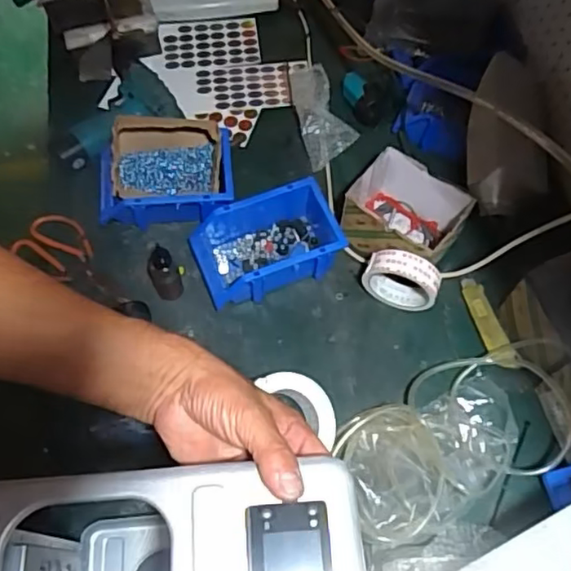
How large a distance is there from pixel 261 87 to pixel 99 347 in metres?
0.68

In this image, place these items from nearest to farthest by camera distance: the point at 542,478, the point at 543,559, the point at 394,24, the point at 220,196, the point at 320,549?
the point at 320,549, the point at 543,559, the point at 542,478, the point at 220,196, the point at 394,24

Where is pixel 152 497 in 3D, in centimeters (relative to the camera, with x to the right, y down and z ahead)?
(-8.6, 13.8, 39.1)

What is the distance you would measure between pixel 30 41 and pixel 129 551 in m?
1.68

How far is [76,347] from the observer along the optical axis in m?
0.41

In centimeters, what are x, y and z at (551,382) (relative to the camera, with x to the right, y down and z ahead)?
(31.3, 11.4, 71.1)

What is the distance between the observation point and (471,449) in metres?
0.68

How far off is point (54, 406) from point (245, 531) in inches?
14.43

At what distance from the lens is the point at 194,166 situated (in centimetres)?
82.9

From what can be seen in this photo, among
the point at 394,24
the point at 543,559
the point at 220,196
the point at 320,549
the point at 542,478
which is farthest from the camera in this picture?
the point at 394,24

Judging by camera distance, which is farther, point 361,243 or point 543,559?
point 361,243

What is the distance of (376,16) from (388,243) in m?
0.42

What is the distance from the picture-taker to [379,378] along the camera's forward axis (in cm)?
76.0

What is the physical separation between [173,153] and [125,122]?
0.08 metres

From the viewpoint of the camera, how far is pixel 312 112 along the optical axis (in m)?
0.90

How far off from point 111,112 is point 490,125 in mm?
552

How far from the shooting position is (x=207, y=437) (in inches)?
16.97

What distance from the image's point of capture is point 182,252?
2.715 ft

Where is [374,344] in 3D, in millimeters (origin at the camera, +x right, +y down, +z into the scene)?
(116, 78, 791)

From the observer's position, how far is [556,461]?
2.188 ft

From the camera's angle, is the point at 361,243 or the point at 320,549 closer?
the point at 320,549

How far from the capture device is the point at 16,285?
40.0 cm
